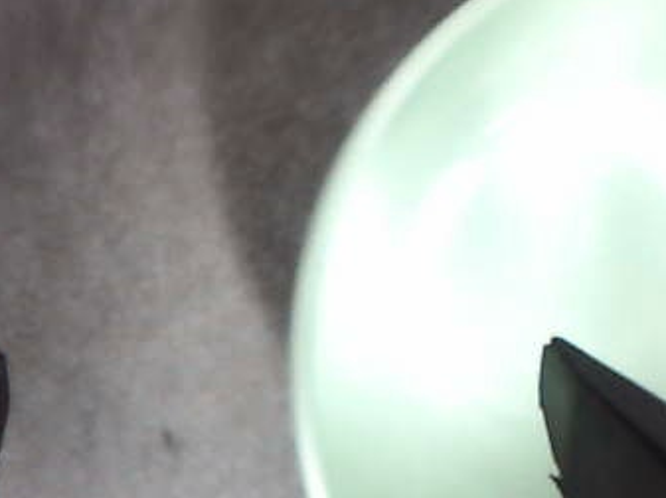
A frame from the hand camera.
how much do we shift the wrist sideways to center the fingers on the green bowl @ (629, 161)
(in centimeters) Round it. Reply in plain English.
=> Compared with the fingertips, the green bowl @ (629, 161) sits off to the side by 7 cm to the right.
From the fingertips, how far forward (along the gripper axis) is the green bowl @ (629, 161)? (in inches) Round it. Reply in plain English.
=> Depth-wise, along the approach, the green bowl @ (629, 161) lies in front of the fingers by 3 in.
